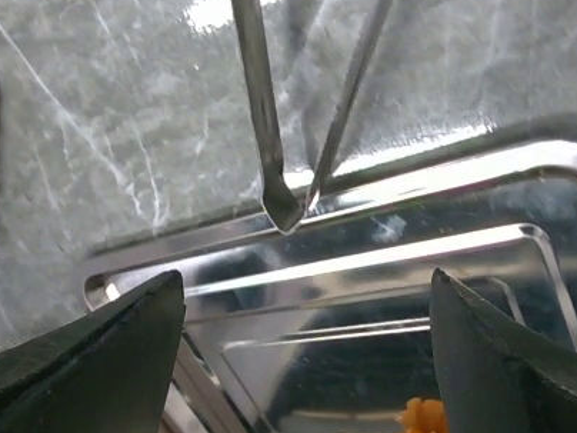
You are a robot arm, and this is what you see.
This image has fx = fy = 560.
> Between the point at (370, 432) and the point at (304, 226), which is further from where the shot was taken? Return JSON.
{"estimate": "point at (370, 432)"}
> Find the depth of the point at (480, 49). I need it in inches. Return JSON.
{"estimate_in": 8}
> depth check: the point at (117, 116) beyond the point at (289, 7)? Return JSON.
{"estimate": true}
